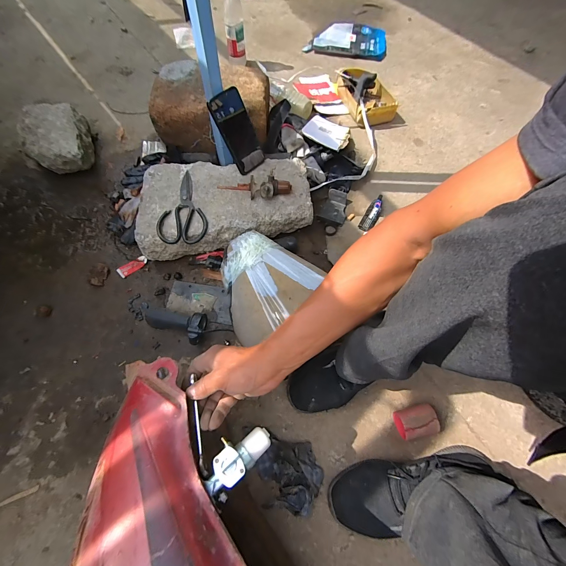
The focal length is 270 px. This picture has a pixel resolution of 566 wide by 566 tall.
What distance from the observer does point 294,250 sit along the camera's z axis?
2.248 feet

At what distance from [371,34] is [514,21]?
0.684 m

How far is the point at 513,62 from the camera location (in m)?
1.110

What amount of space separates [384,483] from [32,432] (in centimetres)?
65.7

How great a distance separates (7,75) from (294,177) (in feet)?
3.764

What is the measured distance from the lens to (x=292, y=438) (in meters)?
0.528

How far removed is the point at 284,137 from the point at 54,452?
923mm

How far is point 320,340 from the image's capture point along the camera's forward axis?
0.356m

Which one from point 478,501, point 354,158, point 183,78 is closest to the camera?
point 478,501

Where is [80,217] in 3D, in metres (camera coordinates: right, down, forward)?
(-0.546, -0.176, 0.721)

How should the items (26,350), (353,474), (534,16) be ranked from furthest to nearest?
(534,16) → (26,350) → (353,474)

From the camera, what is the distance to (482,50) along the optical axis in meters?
1.161

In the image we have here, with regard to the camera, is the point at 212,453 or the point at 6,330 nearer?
the point at 212,453

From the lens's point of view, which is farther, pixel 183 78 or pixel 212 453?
pixel 183 78

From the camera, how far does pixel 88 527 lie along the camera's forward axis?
268 millimetres

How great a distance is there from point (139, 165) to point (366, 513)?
99.6cm

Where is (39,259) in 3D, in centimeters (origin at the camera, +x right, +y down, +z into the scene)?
(-60.3, -5.8, 66.4)

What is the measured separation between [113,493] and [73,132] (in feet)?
2.801

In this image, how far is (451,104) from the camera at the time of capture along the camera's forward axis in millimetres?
1004

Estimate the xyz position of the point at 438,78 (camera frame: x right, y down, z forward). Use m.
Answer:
(0.630, -0.829, 1.086)

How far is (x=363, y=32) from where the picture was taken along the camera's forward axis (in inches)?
47.61

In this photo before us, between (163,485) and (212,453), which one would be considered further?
(212,453)

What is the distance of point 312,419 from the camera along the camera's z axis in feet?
1.777
